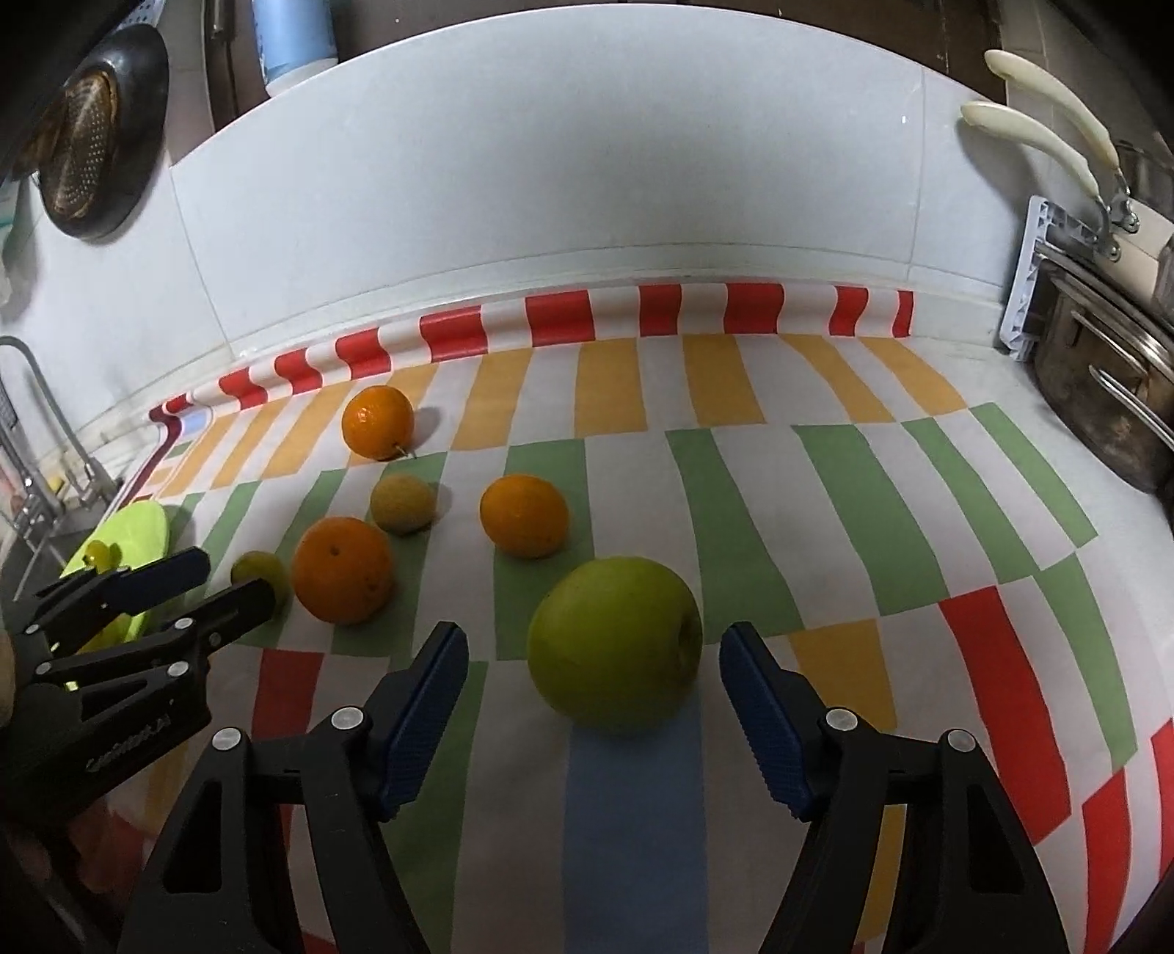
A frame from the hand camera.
How much distance separates the camera from the yellow-green fruit located at (401, 498), in cm? A rough figure will do. Number only. 18
width of the green apple, in cm? A rough figure will do. Number only. 5
